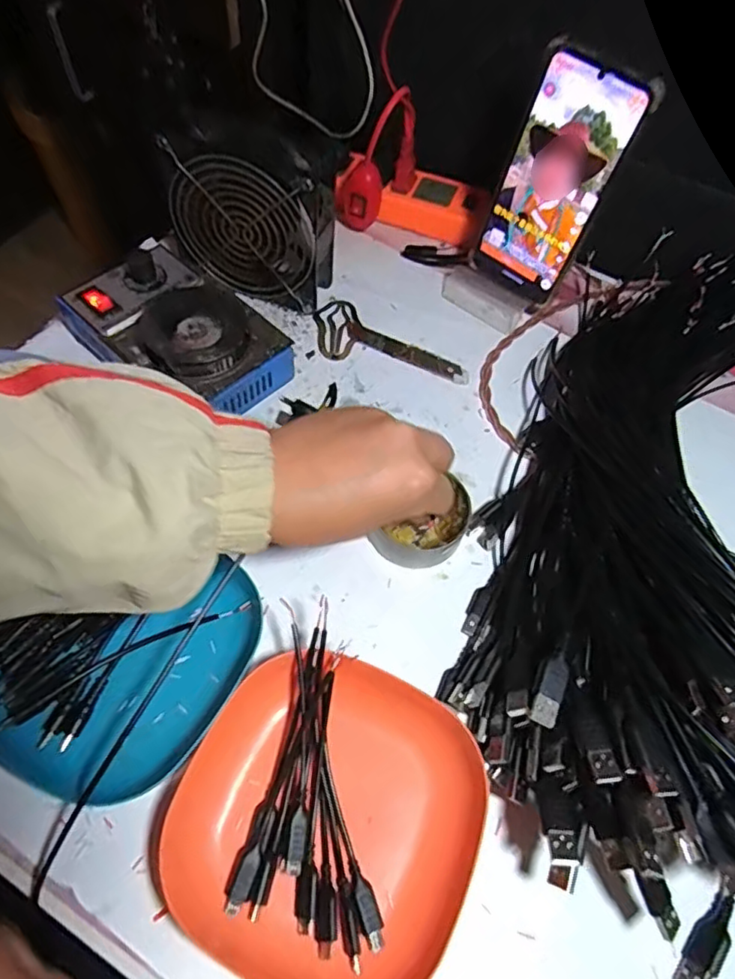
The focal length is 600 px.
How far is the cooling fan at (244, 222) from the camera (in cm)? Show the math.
Edges: (161, 132), (313, 312)
True span parallel to the image plane ≈ 17.7 cm
Span in the image = sqrt((313 - 161)^2 + (312 - 132)^2) = 236 px
Distance from the camera = focal length * true span / span in the image = 600 * 17.7 / 236 = 45.0 cm
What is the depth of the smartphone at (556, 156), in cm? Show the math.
Edges: (609, 64), (510, 291)
True span parallel to the image plane ≈ 18.1 cm
Span in the image = sqrt((609 - 510)^2 + (291 - 64)^2) = 248 px
Distance from the camera = focal length * true span / span in the image = 600 * 18.1 / 248 = 43.8 cm
